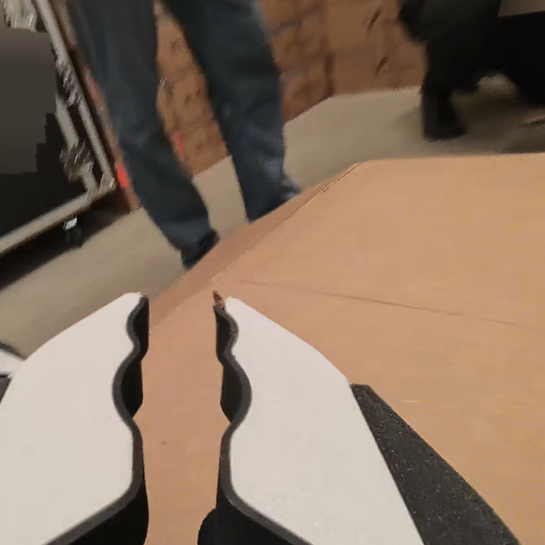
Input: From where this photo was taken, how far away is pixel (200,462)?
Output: approximately 26.0 cm
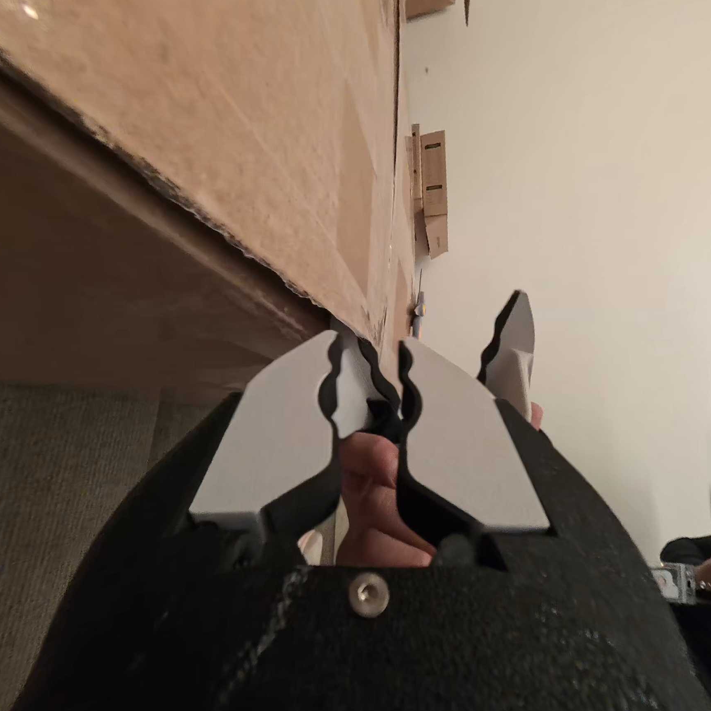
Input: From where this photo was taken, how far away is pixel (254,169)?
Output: approximately 10.0 cm
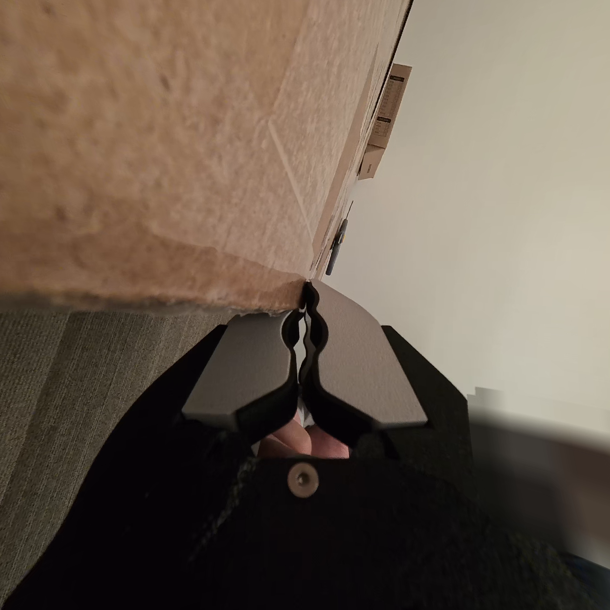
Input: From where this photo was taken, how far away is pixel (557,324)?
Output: approximately 124.6 cm
